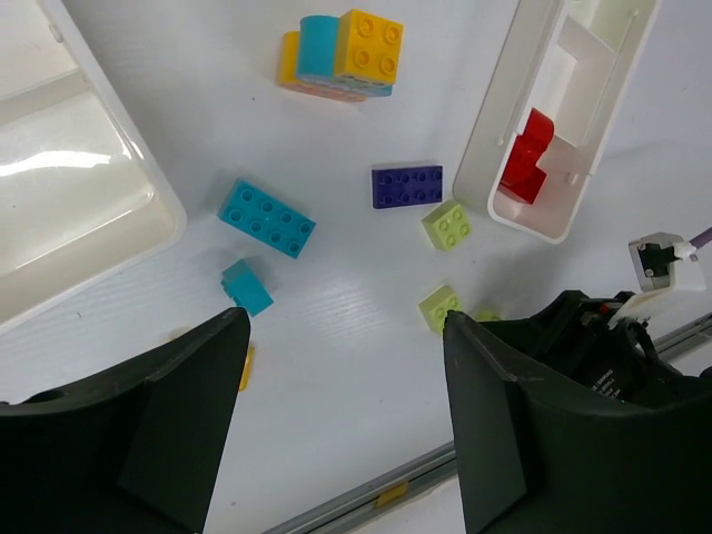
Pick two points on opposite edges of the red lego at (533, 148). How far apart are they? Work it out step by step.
Actual span ≈ 7.1 cm
Opposite edges: (516, 196), (545, 117)
Span in the image = √((545 - 516)² + (196 - 117)²) = 84 px
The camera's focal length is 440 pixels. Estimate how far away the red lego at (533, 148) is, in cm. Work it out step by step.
Depth = focal length · actual span / span in the image = 440 · 7.1 / 84 = 37.2 cm
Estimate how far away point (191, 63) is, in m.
0.285
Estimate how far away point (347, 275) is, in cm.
37.2
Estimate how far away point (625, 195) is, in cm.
49.3
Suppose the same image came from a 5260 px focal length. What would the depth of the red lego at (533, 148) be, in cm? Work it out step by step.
Depth = focal length · actual span / span in the image = 5260 · 7.1 / 84 = 444.6 cm
